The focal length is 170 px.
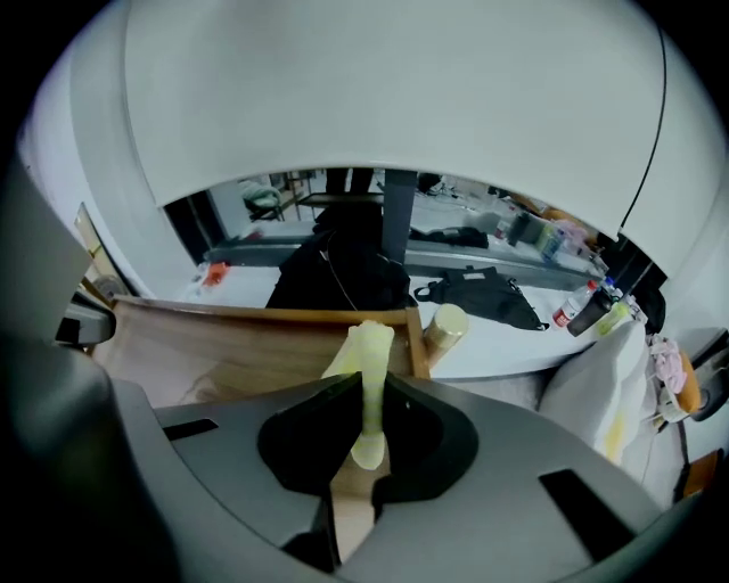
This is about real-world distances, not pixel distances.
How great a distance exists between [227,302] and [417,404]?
2.296 ft

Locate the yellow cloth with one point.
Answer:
(362, 347)

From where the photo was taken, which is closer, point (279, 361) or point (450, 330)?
point (450, 330)

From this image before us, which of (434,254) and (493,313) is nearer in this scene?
(493,313)

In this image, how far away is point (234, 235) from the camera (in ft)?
2.718

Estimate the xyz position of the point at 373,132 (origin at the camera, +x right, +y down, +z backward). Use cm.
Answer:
(0.4, -29.2, -25.4)

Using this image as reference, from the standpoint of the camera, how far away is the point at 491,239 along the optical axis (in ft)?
2.627

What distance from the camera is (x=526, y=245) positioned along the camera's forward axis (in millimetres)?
810

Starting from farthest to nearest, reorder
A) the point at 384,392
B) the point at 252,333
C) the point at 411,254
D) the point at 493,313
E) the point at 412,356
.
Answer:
the point at 411,254
the point at 493,313
the point at 252,333
the point at 412,356
the point at 384,392

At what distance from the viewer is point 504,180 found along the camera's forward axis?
27.7 centimetres

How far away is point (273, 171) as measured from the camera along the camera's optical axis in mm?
310

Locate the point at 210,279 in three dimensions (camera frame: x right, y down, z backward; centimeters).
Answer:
(-69.4, -4.6, -58.9)

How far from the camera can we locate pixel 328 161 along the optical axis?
29.6 centimetres

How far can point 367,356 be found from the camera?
10.3 cm

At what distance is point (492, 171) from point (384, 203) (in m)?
0.255

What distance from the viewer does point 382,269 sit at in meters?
0.487

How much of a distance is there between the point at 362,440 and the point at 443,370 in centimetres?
60.3

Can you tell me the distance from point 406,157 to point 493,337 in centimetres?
57.6
